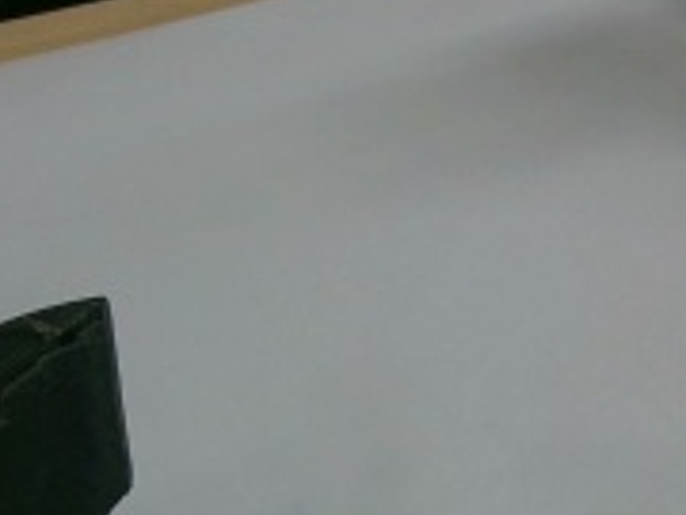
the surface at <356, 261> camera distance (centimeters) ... 26.5
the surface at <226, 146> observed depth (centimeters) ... 32.3
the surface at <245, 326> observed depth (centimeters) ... 24.5
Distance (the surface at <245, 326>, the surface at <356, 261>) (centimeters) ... 4.2
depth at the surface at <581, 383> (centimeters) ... 21.7
